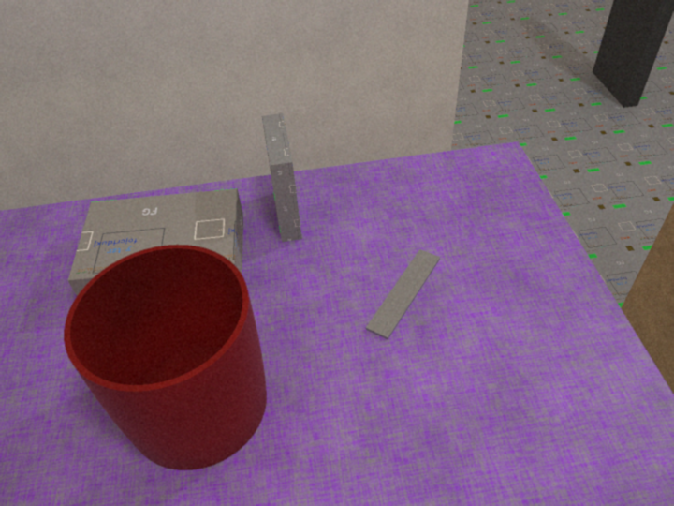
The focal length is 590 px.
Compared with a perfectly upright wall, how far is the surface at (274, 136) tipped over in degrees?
~90 deg
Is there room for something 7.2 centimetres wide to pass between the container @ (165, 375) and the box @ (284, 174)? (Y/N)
Y
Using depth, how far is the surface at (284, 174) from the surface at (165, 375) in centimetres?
~23.3 centimetres
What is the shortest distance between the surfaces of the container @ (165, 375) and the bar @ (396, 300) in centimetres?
~11.2 centimetres
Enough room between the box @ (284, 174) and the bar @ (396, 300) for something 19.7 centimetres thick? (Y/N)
N
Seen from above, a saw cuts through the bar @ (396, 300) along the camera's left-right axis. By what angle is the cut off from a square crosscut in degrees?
~34 deg
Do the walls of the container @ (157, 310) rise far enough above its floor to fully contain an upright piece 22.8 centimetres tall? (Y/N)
N
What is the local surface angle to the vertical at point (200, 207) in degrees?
~90 deg
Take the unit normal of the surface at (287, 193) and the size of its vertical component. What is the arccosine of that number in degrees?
~90 deg
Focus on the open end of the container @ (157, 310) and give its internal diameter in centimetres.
~12.9 centimetres
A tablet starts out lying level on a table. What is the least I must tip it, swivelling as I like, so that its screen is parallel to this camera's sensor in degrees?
~43 deg
